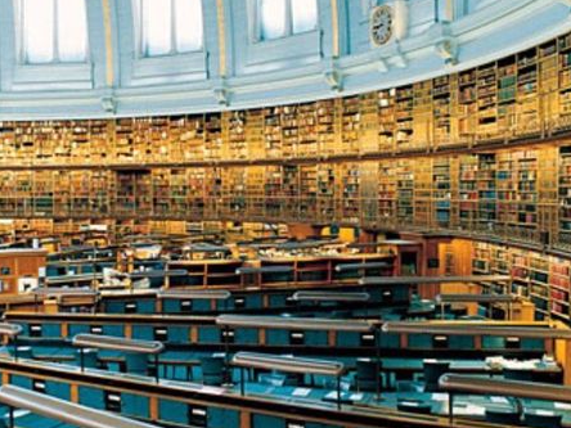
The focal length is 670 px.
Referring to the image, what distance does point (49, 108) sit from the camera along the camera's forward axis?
19.2 metres

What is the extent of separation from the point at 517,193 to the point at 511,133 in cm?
110

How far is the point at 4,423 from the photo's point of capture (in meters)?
5.21

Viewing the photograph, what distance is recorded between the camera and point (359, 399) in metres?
5.80

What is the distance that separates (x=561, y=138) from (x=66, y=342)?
705cm

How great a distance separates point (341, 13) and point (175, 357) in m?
10.5

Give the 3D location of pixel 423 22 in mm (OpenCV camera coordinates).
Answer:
(2800, -3889, 13696)

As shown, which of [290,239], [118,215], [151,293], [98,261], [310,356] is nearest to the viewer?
[310,356]

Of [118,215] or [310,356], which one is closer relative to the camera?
[310,356]

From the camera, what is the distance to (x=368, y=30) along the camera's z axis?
15.2m

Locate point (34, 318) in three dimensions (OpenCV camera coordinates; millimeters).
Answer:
(-3249, 1346, 8589)

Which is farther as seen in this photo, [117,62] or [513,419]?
[117,62]

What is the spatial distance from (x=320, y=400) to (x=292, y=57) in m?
12.7

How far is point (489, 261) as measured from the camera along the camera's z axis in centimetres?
1259

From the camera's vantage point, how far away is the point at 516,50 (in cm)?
1081

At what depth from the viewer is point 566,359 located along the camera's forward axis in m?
7.00

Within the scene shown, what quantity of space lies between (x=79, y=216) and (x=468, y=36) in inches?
463

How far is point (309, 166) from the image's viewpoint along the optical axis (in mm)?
16550

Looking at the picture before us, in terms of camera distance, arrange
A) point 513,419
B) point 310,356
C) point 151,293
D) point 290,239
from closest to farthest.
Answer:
point 513,419 < point 310,356 < point 151,293 < point 290,239

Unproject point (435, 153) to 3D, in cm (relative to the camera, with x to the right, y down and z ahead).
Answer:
(279, -113, 1263)

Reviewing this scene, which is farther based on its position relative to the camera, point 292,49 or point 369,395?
point 292,49

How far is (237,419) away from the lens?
536cm

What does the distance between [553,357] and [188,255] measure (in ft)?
23.2
